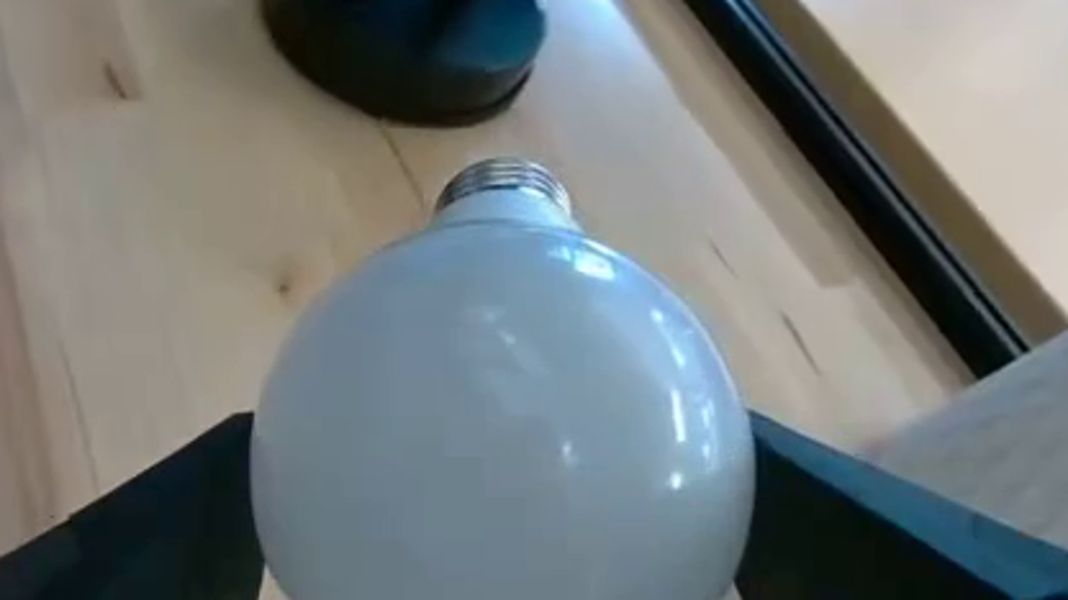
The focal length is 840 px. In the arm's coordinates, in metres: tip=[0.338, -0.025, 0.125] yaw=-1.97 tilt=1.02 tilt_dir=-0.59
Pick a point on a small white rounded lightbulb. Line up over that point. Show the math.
Small white rounded lightbulb: pixel (499, 478)
Where the gripper would land: (498, 450)
Offset right in the picture: about -0.008 m
Offset up in the picture: about -0.014 m
Picture right, in the arm's axes = (cos(yaw), sin(yaw)) = (cos(-1.97), sin(-1.97)) = (-0.389, -0.921)
Picture up, in the arm's axes = (-sin(yaw), cos(yaw)) = (0.921, -0.389)
Move = offset right * picture right + offset up * picture up = -0.008 * (-0.389, -0.921) + (-0.014) * (0.921, -0.389) = (-0.010, 0.013) m
Target = tip + move = (0.338, -0.025) + (-0.010, 0.013) = (0.328, -0.012) m
Length of the move = sqrt((-0.010)^2 + 0.013^2) = 0.016 m
Lined up already (within 0.02 m)? 0.016 < 0.02, so yes
